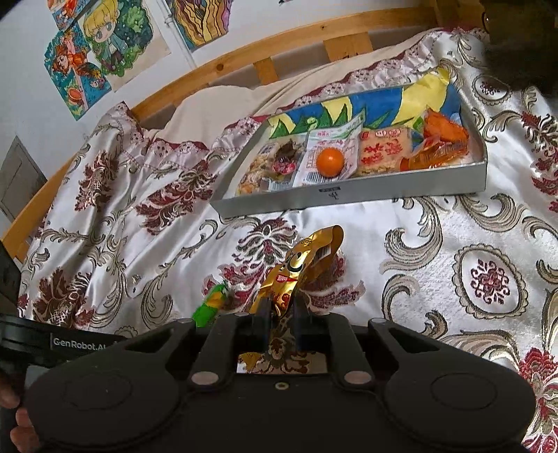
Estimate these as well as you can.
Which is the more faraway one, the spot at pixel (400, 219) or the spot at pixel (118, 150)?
spot at pixel (118, 150)
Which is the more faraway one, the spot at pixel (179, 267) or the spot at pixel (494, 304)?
spot at pixel (179, 267)
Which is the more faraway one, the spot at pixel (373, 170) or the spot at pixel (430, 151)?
spot at pixel (373, 170)
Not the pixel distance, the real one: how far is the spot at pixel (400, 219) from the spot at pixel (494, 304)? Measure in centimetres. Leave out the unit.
12.1
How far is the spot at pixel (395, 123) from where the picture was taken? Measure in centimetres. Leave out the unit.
33.9
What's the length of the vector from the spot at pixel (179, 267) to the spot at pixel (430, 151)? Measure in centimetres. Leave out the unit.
32.5
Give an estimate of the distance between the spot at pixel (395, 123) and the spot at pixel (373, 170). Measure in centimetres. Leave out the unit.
15.3
